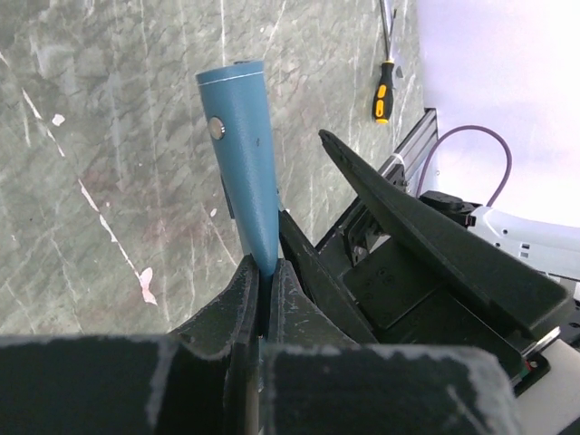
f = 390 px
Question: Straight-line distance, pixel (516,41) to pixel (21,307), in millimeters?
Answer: 731mm

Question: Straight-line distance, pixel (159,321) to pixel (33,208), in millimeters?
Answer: 131mm

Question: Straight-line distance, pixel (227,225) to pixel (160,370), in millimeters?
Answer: 330mm

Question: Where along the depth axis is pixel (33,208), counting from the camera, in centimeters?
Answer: 22.8cm

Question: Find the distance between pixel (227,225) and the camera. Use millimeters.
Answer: 359mm

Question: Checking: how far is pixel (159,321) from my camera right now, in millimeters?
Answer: 313mm

